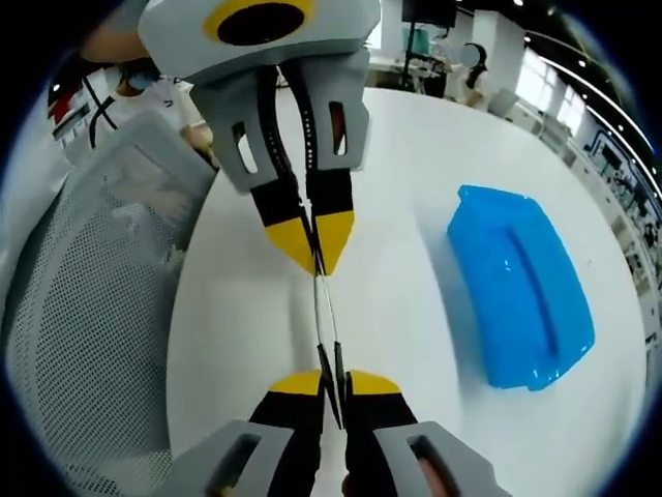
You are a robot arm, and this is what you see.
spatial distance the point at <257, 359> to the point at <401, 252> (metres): 0.142
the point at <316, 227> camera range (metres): 0.115
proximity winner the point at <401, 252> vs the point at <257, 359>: point at <257, 359>
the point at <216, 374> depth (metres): 0.127
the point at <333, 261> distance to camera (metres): 0.128
